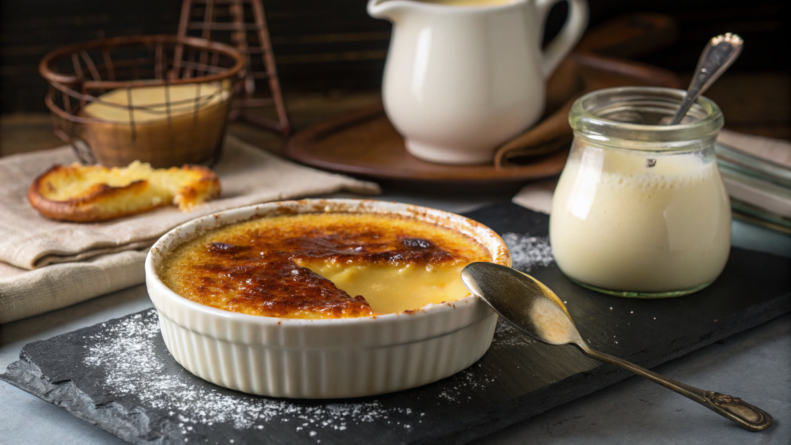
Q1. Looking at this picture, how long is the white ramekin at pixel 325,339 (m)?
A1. 0.114

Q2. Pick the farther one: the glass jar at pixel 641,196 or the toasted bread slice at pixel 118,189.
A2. toasted bread slice

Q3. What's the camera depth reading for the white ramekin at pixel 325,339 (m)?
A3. 0.380

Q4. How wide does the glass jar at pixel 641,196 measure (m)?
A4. 0.070

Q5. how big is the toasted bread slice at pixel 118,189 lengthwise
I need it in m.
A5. 0.092

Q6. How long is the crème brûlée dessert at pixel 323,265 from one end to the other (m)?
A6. 0.125

